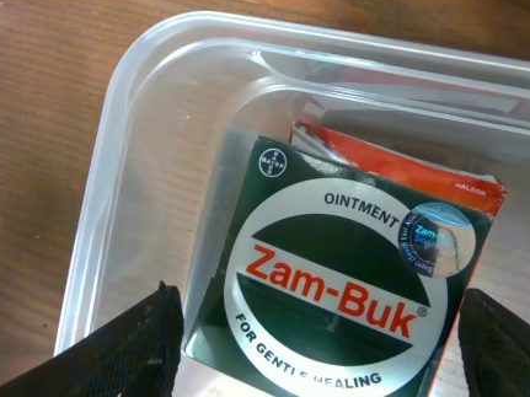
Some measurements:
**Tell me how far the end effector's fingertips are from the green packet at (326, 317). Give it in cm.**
Approximately 0.4 cm.

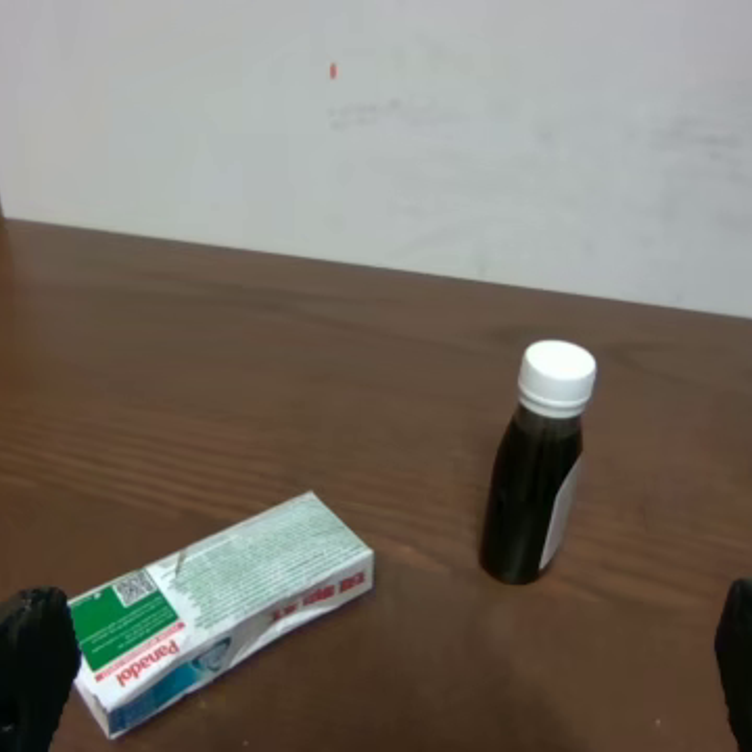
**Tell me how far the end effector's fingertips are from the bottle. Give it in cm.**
Approximately 20.2 cm.

